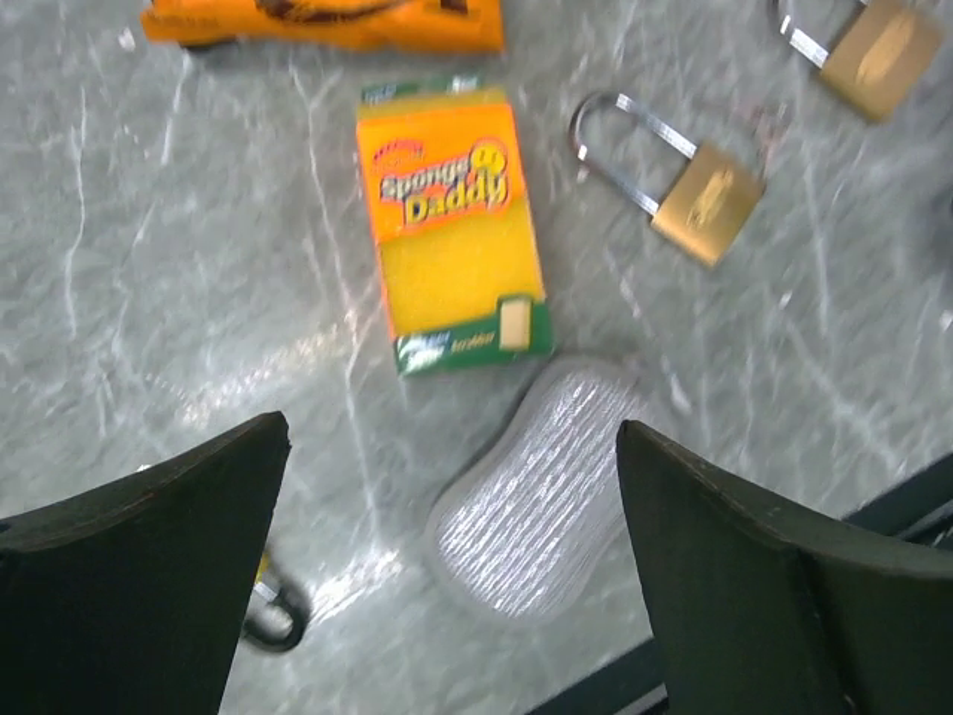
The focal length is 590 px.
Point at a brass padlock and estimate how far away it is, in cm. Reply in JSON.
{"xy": [703, 215], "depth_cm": 32.4}
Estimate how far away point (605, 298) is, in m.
0.334
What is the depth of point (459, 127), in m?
0.259
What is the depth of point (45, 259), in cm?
30.5
